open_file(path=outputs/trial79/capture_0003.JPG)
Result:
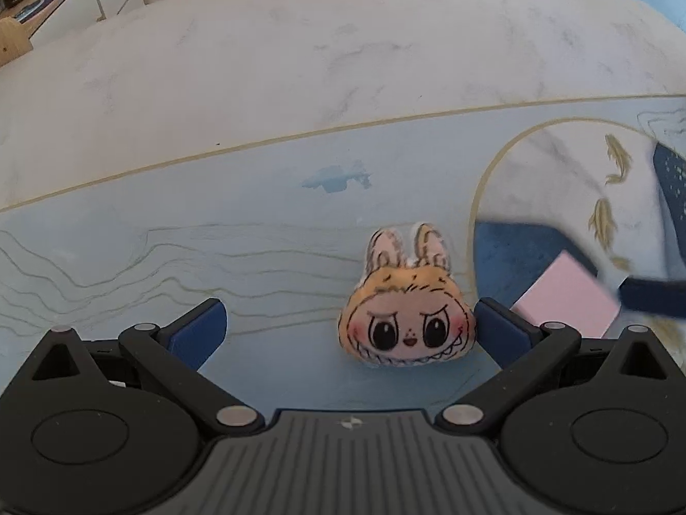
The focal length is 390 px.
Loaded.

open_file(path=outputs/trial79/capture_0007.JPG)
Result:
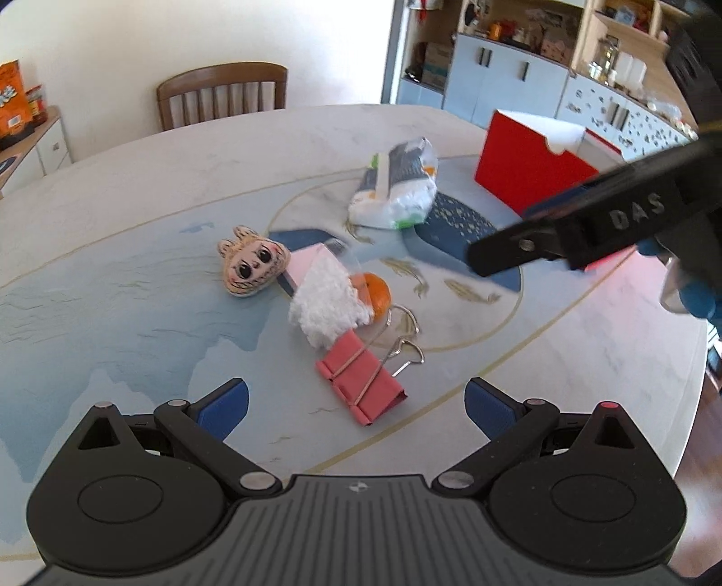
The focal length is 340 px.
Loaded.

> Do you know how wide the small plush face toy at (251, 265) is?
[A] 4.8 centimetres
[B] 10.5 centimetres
[A]
